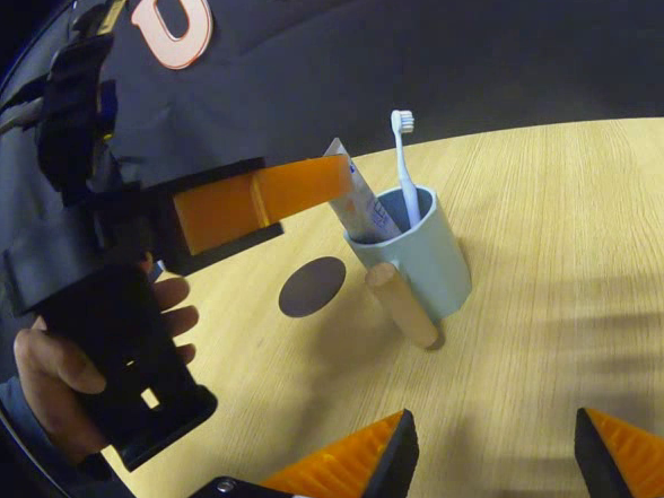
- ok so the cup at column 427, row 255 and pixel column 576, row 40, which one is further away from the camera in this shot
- pixel column 576, row 40
